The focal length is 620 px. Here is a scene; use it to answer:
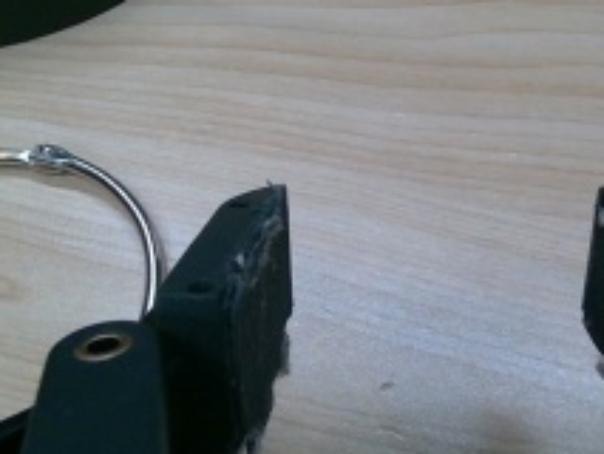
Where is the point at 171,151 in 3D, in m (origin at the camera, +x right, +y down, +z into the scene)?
(-0.034, -0.020, 0.172)

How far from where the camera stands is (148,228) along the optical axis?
6.07 inches

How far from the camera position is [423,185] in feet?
0.52

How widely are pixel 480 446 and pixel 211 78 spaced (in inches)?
4.97

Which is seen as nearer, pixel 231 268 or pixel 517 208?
pixel 231 268

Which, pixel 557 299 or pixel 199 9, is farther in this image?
pixel 199 9

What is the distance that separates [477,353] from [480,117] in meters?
0.07

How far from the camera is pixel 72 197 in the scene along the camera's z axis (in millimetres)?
165

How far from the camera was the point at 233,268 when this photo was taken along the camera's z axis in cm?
7.8

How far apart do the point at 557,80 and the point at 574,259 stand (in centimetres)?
6.2

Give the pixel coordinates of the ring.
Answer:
[1,191]

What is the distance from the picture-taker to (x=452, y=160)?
16.1 centimetres

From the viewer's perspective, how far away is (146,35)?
199mm

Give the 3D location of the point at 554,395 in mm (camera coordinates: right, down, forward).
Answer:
(53, 35, 124)

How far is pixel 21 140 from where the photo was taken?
7.06 inches

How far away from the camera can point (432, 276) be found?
14.2 centimetres

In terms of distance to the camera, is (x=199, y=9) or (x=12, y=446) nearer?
(x=12, y=446)

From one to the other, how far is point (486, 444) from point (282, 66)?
0.12m
